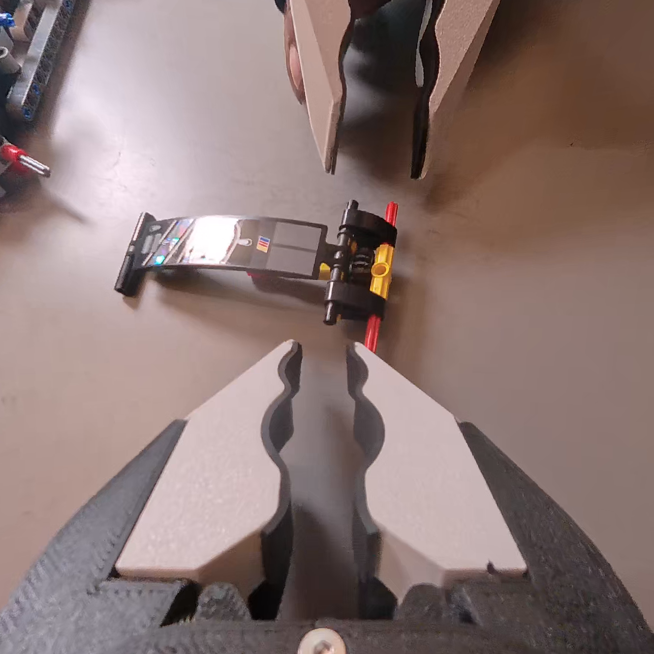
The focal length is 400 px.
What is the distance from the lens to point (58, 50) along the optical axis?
0.822 ft

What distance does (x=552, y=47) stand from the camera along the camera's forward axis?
0.806ft

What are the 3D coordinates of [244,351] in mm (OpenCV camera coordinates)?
(-36, 13, 171)

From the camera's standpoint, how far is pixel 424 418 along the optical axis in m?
0.095

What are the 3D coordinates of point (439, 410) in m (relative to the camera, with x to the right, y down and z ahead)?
(0.028, 0.022, 0.097)

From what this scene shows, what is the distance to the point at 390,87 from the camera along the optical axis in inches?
9.27

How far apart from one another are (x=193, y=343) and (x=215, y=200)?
7.6 centimetres

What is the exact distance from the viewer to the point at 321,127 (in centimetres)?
17.5

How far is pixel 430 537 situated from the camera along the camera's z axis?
0.210ft

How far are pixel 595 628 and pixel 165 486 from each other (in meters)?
0.075

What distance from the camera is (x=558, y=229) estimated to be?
0.643ft

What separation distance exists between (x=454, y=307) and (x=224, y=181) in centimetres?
12.9

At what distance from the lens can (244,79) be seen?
0.786 ft

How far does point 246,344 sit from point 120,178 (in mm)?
113

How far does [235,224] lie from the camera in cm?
16.8

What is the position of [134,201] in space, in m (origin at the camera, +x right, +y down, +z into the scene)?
(-0.095, -0.059, 0.206)
